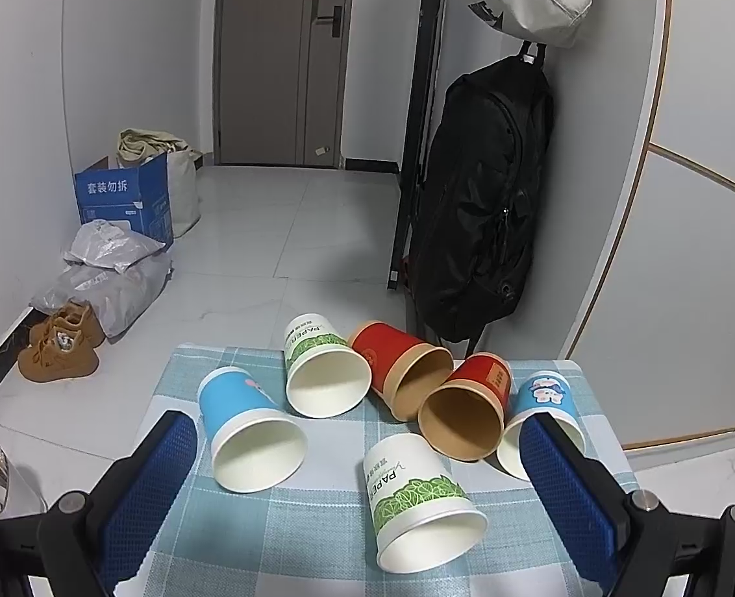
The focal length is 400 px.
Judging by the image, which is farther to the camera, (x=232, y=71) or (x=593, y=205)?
(x=232, y=71)

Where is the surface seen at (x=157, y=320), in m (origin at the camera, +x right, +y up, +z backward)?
(-0.634, -0.063, -1.092)

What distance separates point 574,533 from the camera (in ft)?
0.233

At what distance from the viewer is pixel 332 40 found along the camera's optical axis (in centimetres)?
212.5

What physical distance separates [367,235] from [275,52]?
1478 millimetres

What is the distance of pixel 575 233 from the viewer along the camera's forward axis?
0.491 metres

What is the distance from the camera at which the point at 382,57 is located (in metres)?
2.197

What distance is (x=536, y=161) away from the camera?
20.42 inches

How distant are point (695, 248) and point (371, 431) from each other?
503mm

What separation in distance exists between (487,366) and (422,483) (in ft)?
0.456

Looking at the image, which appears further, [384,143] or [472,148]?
[384,143]

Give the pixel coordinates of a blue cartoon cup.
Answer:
[541,404]

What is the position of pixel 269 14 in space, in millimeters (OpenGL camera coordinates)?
(-601, 1794, -2002)

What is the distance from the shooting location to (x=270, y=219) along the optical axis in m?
1.793

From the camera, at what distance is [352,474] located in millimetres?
293

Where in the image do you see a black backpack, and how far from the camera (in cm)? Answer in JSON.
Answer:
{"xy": [480, 209], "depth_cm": 54.9}

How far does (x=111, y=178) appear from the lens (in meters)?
1.119

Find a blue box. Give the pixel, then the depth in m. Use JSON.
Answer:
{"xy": [123, 196], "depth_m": 1.156}

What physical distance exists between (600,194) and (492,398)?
0.315 meters

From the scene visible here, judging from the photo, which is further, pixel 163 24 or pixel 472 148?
pixel 163 24
